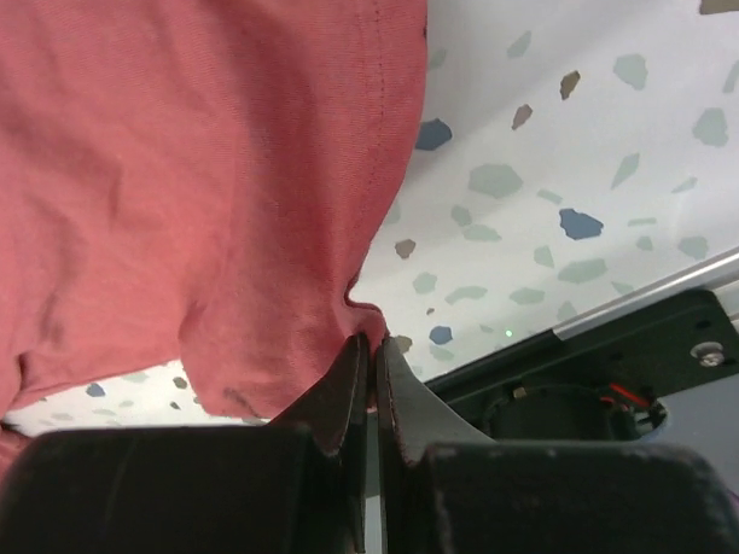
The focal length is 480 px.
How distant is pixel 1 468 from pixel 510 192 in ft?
1.414

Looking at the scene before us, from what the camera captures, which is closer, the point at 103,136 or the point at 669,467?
the point at 669,467

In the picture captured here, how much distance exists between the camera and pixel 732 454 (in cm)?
32.4

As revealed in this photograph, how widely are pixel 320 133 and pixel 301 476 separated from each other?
0.147m

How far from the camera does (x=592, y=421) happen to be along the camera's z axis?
0.241m

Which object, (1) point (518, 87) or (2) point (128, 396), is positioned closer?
(1) point (518, 87)

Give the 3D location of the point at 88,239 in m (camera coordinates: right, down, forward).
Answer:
(-0.121, -0.016, 0.206)

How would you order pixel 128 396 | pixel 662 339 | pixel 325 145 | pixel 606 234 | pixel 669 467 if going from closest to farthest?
pixel 669 467 → pixel 325 145 → pixel 606 234 → pixel 662 339 → pixel 128 396

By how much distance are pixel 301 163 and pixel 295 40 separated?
0.043 m

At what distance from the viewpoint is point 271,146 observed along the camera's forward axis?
169 mm

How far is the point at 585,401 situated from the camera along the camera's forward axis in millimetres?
246

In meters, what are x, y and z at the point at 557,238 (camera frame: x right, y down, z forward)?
(0.077, -0.016, 0.193)

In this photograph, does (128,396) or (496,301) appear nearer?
(496,301)

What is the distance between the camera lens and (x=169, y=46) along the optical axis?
14.6cm

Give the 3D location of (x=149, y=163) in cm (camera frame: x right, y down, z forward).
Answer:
(-8.2, -4.2, 17.8)

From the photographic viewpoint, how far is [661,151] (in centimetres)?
16.2

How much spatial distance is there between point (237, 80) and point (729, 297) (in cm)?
22.6

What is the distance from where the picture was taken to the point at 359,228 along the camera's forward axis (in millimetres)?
197

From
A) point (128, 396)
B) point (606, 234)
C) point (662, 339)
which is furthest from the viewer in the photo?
point (128, 396)

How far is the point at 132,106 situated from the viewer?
16.1cm

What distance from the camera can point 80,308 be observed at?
0.237 m

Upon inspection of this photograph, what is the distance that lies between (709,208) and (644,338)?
7.2cm

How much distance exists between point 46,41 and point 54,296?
5.06 inches
